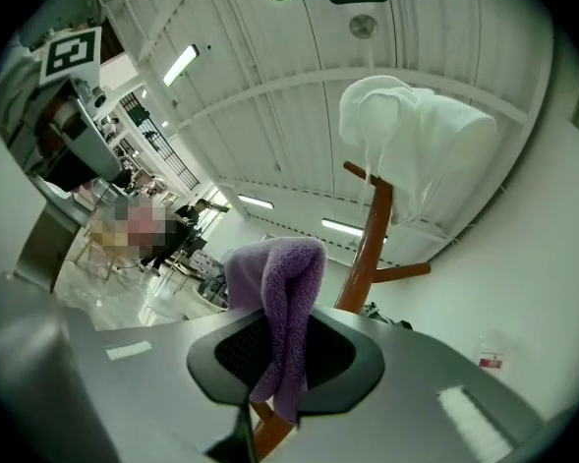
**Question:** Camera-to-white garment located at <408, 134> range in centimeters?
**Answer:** 11.3 cm.

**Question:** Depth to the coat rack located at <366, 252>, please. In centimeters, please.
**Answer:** 18.1 cm.

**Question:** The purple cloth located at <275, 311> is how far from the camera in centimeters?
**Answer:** 7.6 cm.

